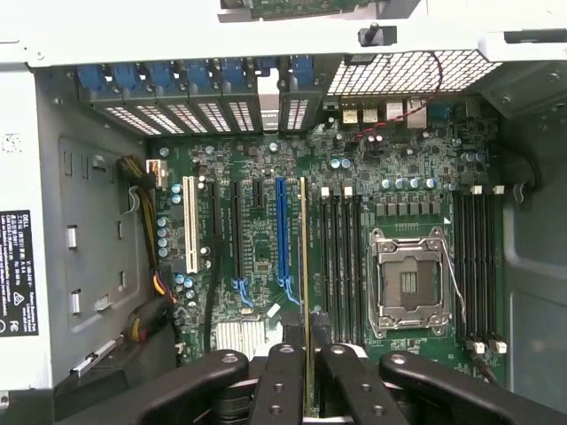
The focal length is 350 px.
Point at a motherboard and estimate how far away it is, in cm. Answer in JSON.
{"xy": [361, 236], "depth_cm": 32.3}
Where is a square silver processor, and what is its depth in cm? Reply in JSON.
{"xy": [408, 294], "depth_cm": 32.4}
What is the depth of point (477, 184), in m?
0.32
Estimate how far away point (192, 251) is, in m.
0.31
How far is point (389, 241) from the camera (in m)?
0.32
